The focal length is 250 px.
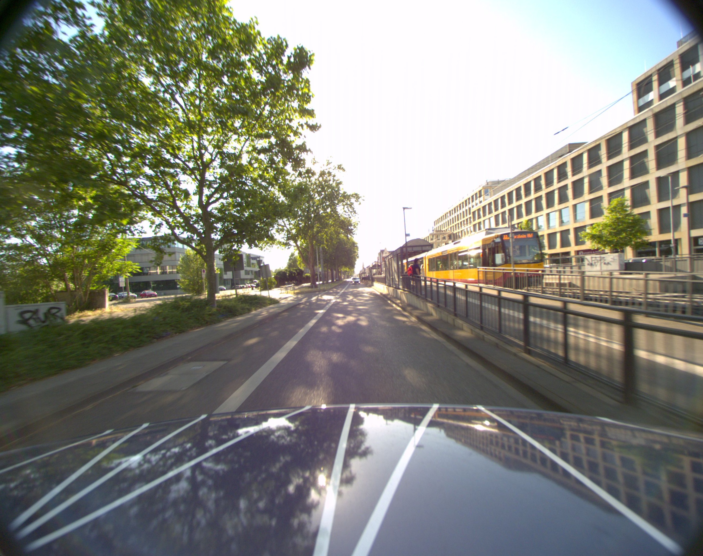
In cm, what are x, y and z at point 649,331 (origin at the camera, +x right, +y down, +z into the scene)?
(581, 98, 483)

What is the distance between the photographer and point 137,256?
6937 cm

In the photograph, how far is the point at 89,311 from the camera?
16292mm

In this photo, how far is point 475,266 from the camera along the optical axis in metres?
15.3

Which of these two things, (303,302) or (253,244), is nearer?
(253,244)

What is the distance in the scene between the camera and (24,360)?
462 centimetres

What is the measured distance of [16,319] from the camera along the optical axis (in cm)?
575

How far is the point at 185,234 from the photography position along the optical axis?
12.3 meters

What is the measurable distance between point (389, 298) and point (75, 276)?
21476 millimetres

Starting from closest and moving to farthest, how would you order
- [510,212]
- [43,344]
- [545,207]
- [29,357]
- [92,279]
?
[29,357]
[43,344]
[92,279]
[545,207]
[510,212]

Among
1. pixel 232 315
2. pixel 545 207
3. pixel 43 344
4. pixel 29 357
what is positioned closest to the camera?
pixel 29 357

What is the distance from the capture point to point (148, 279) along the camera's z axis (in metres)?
69.4

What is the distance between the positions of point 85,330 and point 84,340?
97 centimetres

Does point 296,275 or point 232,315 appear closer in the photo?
point 232,315

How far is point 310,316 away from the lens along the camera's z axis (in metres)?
11.0

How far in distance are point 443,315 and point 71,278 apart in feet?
75.3

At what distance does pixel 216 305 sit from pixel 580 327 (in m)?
12.4

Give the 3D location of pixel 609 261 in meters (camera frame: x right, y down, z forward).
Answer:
(17.34, -1.28, 16.70)

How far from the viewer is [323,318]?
405 inches

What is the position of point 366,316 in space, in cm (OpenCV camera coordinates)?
(56, 151, 1026)

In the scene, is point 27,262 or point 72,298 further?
point 72,298

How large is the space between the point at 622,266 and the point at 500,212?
49529 millimetres

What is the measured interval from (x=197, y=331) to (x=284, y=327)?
3033 mm
